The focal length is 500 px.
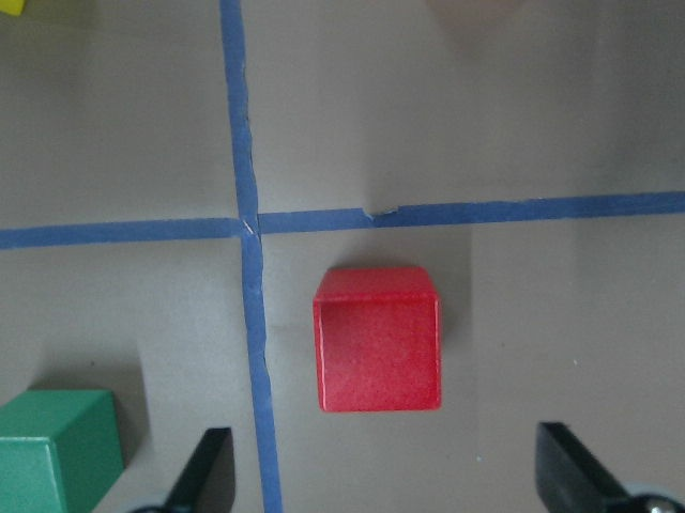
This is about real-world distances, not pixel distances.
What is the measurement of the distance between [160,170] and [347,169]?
8.8 cm

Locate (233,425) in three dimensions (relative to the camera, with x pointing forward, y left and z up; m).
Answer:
(0.258, 0.057, -0.088)

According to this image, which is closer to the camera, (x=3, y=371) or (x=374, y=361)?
(x=374, y=361)

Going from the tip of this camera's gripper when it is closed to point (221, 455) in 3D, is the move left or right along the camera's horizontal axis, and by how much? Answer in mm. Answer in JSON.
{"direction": "left", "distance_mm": 45}

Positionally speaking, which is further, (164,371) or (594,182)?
(164,371)

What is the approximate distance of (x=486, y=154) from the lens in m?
0.23

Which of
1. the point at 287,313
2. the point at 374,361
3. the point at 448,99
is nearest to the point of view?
the point at 374,361

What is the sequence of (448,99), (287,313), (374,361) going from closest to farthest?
(374,361) < (448,99) < (287,313)

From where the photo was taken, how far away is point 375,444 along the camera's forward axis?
0.26 meters

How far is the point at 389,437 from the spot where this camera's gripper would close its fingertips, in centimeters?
10.1

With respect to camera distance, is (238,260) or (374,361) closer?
(374,361)

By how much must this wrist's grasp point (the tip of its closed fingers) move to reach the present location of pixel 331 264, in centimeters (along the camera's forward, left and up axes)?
(7.9, 1.8, 5.4)

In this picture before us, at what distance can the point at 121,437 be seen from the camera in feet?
0.86

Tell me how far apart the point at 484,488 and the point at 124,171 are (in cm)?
23.9

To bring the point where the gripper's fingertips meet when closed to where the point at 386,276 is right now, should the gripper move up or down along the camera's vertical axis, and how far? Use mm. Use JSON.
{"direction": "up", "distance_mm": 49}

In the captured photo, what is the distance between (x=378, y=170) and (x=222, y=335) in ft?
0.37

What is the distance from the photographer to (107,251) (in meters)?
0.24

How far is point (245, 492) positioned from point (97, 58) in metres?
0.23

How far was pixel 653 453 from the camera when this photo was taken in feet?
0.81

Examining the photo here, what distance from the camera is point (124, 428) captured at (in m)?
0.26

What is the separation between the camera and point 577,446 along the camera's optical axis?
0.13m

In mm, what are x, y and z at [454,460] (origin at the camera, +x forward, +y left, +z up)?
(255, -56, -104)

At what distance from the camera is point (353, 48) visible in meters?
0.22

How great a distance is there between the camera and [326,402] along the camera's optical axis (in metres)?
0.20

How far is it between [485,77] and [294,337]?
0.491 ft

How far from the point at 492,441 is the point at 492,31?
0.640 feet

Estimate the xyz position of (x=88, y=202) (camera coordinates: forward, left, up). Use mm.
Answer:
(239, 123, 26)
